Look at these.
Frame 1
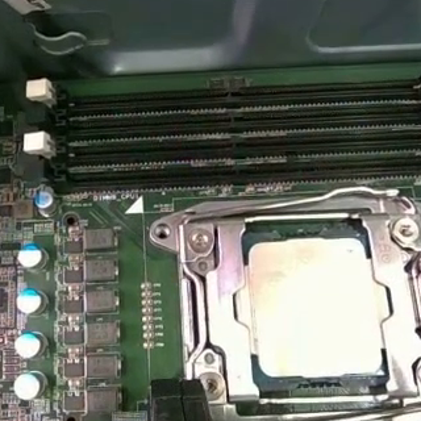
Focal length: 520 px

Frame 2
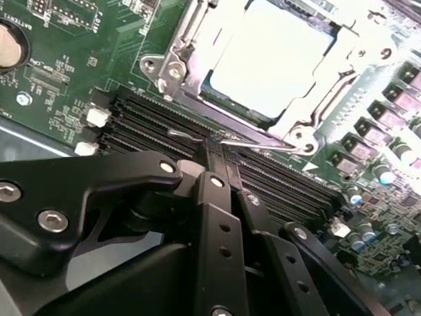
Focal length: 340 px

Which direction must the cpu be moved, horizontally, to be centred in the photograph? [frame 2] left
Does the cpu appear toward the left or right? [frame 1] right
